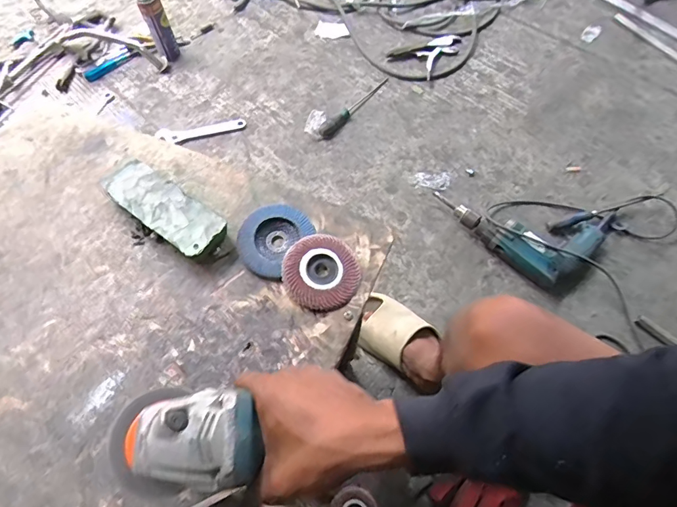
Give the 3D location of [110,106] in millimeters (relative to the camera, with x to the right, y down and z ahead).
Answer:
(-694, -446, 1230)

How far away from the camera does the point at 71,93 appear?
1.275 metres

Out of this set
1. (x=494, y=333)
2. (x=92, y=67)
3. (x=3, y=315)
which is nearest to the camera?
(x=494, y=333)

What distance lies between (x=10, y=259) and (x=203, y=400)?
0.375 meters

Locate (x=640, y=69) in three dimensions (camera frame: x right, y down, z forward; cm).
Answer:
(92.6, -56.9, 134.8)

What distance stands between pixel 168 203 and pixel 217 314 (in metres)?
0.153

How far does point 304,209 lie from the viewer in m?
0.558

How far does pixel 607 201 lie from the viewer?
1122mm

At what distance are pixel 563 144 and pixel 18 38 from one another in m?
1.825

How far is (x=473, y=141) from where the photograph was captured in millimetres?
1173

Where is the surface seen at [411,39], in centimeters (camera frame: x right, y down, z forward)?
(24.0, -71.3, 140.7)

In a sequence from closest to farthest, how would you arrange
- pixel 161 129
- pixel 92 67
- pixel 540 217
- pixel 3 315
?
pixel 3 315
pixel 540 217
pixel 161 129
pixel 92 67

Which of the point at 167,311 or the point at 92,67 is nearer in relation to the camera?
the point at 167,311

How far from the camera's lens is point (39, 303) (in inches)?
19.21

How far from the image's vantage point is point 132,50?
130.5 centimetres

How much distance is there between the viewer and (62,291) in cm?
49.3

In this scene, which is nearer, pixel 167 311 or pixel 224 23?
pixel 167 311

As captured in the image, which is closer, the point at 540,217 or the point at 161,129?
the point at 540,217

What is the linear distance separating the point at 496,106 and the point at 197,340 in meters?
1.095

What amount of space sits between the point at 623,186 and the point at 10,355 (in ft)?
4.444

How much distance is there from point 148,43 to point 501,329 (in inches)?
57.98

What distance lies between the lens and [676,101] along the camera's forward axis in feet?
4.253

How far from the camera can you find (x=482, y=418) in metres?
0.298
